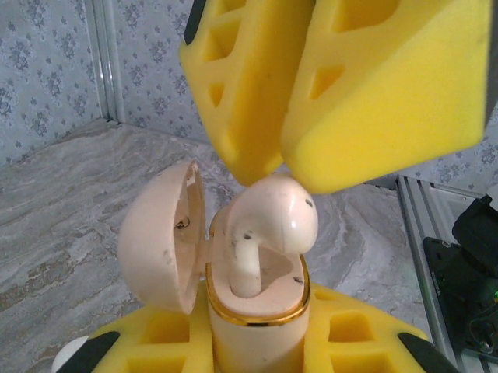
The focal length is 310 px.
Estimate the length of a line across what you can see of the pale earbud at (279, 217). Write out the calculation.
True size ≈ 1.9 cm
Edge pixels: (232, 258), (307, 193)
Size in pixels = √((307 - 232)² + (258 - 193)²) = 99 px
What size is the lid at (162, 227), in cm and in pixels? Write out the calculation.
True size ≈ 2.9 cm
Edge pixels: (153, 305), (169, 168)
Size in pixels = √((169 - 153)² + (305 - 168)²) = 138 px
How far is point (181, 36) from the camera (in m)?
0.65
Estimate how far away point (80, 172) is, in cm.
54.8
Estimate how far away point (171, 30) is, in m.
0.65
